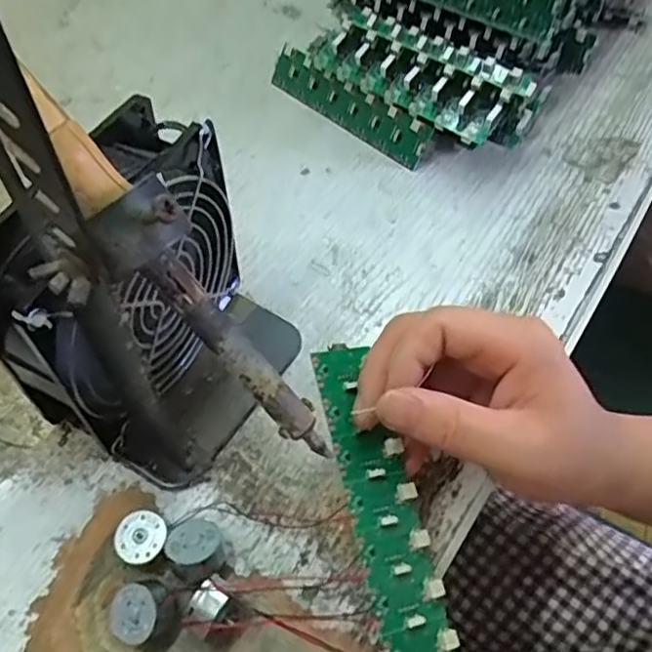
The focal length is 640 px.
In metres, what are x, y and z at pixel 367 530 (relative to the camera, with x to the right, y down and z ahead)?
(0.017, 0.083, 0.261)

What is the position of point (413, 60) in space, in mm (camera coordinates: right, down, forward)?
(57, -173, 419)

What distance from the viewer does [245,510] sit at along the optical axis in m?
0.30

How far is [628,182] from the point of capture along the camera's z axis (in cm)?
41.9

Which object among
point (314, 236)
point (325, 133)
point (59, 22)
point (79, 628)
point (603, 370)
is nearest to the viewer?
point (79, 628)

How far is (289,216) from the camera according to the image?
1.323 feet

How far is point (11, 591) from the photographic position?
0.28 meters

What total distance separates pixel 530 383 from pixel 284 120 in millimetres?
289

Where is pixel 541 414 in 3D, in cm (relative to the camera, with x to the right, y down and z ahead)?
(8.4, 3.5, 25.2)

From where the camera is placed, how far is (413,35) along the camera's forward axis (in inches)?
17.50

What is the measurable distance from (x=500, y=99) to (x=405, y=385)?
225 mm

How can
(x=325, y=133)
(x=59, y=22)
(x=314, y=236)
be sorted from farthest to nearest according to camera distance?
1. (x=59, y=22)
2. (x=325, y=133)
3. (x=314, y=236)

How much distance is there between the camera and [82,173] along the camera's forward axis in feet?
0.62

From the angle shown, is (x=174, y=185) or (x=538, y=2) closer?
(x=174, y=185)

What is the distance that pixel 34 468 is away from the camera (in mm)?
311

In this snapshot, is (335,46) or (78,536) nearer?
(78,536)

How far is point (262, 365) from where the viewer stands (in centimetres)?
22.1

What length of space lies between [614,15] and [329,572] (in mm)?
532

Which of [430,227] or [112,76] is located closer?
[430,227]

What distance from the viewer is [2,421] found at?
32.5 centimetres

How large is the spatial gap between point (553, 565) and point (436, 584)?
0.19m

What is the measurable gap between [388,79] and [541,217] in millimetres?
134

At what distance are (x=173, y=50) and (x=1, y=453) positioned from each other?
33.8cm
